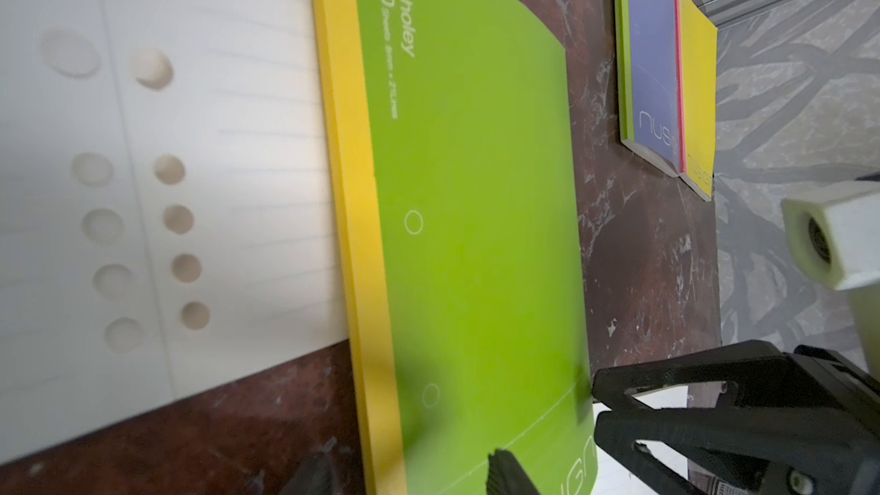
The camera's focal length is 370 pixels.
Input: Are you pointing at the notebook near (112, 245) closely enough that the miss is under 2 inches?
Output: No.
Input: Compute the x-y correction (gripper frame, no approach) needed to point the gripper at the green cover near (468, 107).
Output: Aligning the claw with the green cover near (468, 107) in the gripper frame takes 0.8 inches right and 2.9 inches up.
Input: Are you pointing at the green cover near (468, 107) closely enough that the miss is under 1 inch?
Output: No.
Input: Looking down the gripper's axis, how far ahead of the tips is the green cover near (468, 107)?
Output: The remaining forward travel before the fingers are even with the green cover near (468, 107) is 2.9 inches.
